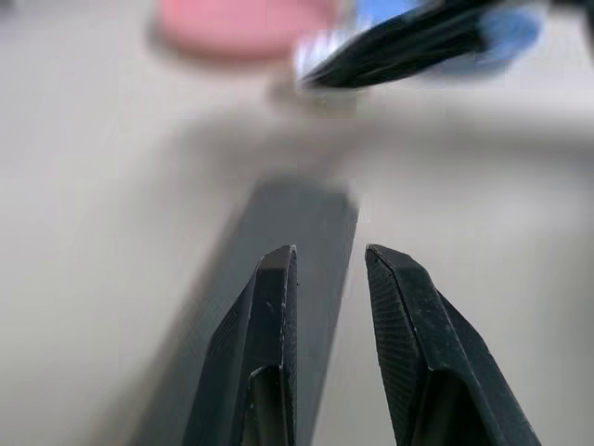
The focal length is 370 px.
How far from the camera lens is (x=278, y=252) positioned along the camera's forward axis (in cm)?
9.2

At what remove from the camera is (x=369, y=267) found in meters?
0.097

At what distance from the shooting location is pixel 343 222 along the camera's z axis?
0.713 feet

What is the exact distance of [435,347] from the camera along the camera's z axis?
0.202ft

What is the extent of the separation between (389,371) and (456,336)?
0.019m

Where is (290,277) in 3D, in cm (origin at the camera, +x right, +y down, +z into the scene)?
(-0.1, 1.2, 8.4)

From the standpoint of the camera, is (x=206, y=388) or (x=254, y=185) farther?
(x=254, y=185)

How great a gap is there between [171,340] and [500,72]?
0.374 meters

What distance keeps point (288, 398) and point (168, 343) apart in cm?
12.3

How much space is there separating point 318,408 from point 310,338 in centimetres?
4.2

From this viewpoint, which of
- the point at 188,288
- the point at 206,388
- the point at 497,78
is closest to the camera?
the point at 206,388

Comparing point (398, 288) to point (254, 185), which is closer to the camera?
point (398, 288)

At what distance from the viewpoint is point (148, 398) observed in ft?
0.493

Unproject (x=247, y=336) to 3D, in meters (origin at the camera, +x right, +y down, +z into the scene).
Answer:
(-0.009, 0.020, 0.064)

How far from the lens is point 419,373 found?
0.198ft

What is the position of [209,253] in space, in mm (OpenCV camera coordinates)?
(-49, 15, 202)

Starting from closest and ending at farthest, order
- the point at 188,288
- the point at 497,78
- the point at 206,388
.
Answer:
1. the point at 206,388
2. the point at 188,288
3. the point at 497,78

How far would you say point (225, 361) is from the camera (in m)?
0.063

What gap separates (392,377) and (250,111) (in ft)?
0.860

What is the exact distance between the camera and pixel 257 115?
29.5 centimetres

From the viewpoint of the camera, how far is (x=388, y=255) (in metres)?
0.089

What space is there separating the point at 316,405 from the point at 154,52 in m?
0.371
